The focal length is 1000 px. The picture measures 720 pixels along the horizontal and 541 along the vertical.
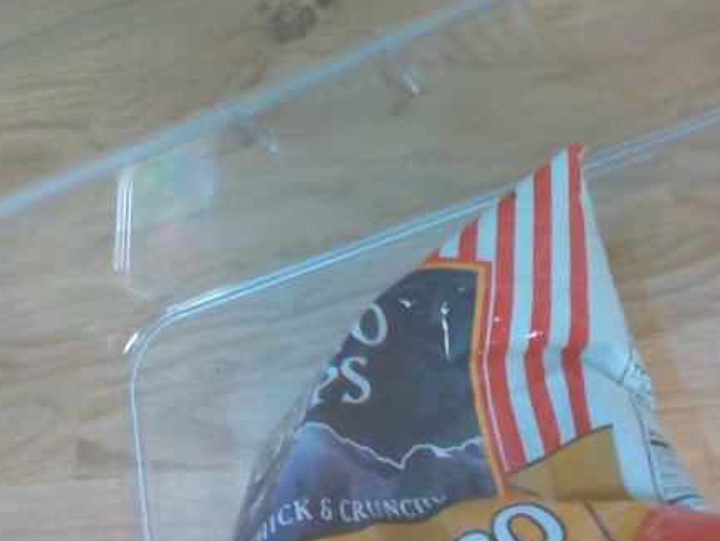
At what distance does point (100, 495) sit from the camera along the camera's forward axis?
1.071 feet

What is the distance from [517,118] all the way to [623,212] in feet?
0.14

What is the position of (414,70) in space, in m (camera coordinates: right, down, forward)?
(0.017, -0.062, 0.305)

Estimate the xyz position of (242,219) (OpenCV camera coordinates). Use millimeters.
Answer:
(-38, -16, 323)

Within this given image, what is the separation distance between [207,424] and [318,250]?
0.06 m

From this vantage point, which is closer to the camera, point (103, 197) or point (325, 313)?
point (325, 313)

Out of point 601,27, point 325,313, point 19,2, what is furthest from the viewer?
point 19,2

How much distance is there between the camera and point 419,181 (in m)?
0.30

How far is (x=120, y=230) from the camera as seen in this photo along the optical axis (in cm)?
34.4

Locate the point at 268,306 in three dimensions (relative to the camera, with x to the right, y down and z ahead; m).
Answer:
(-0.028, 0.011, 0.312)

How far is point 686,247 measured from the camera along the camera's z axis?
10.24 inches

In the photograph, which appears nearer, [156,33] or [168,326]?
[168,326]

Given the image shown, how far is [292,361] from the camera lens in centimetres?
30.5

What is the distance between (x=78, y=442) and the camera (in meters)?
0.33

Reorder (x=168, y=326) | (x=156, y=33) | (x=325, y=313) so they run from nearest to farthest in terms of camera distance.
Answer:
(x=325, y=313) → (x=168, y=326) → (x=156, y=33)

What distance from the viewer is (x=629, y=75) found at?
10.84 inches

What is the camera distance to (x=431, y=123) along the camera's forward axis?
0.30 metres

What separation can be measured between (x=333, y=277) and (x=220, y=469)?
6.7 centimetres

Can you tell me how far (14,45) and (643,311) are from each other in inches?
10.04

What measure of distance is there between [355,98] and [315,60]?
0.068 feet

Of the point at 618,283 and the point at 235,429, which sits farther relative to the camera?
the point at 235,429

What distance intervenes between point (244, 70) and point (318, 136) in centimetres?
3.9

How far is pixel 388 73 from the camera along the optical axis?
309 millimetres
